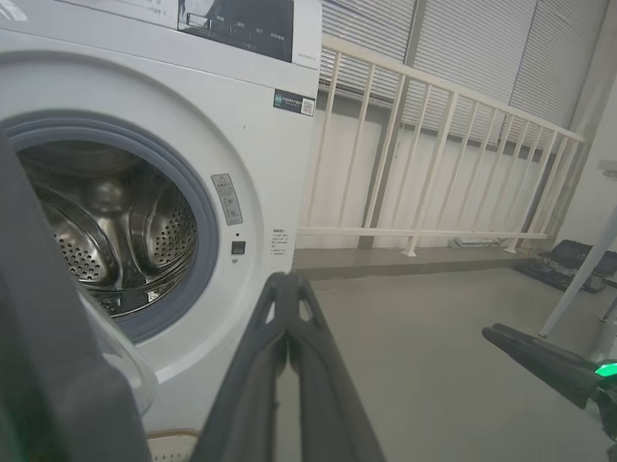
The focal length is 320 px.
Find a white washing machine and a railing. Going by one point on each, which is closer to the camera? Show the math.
White washing machine: at (149, 94), depth ≈ 38.2 cm
Railing: at (523, 197), depth ≈ 192.4 cm
Comparison: 38.2 < 192.4
Closer: white washing machine
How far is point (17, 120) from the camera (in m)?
0.34
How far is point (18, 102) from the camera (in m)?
0.33
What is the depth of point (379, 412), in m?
0.78
